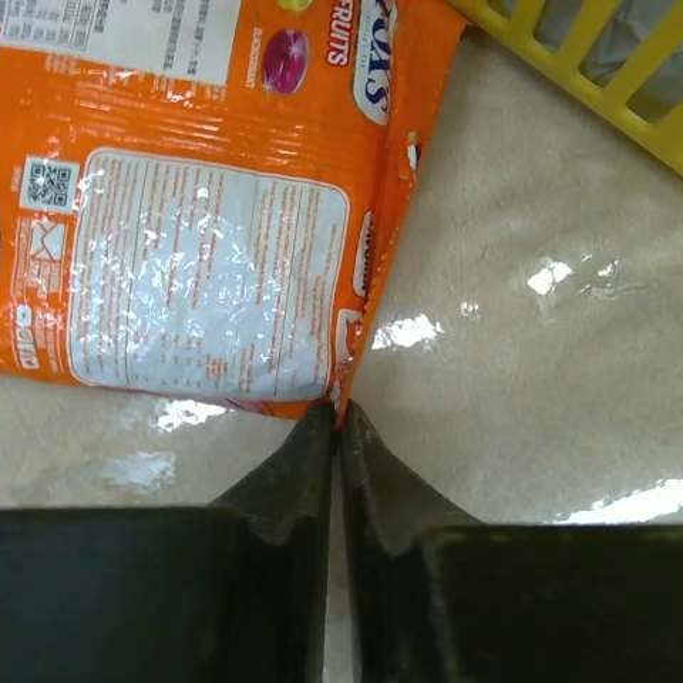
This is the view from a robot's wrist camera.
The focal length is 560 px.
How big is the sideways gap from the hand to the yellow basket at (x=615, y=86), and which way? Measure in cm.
right: 6.5 cm
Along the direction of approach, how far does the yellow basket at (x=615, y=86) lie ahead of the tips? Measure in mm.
approximately 48 mm
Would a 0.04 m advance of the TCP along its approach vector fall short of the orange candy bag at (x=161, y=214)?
no
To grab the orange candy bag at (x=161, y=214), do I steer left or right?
left
